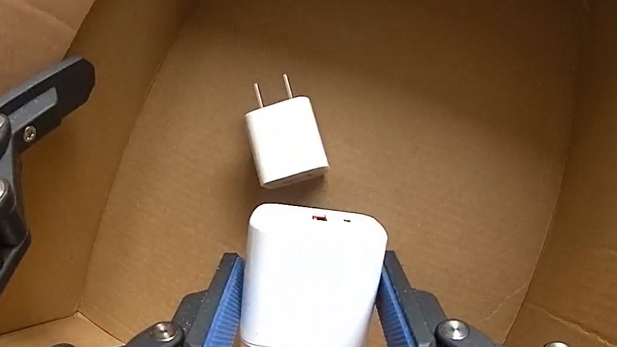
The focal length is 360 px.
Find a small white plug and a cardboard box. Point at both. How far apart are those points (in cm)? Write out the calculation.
Small white plug: at (287, 143), depth ≈ 13.7 cm
Cardboard box: at (611, 143), depth ≈ 11.1 cm
Gap in the image plane ≈ 13.2 cm
Depth gap = 13.7 − 11.1 = 2.6 cm
Straight-line distance = √(gap in the image plane² + depth gap²) = √(13.2² + 2.6²) = 13.5 cm
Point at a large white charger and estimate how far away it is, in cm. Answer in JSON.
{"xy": [310, 290], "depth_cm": 9.7}
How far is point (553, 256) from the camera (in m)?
0.132
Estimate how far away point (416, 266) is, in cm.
15.0
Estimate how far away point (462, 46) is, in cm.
15.8
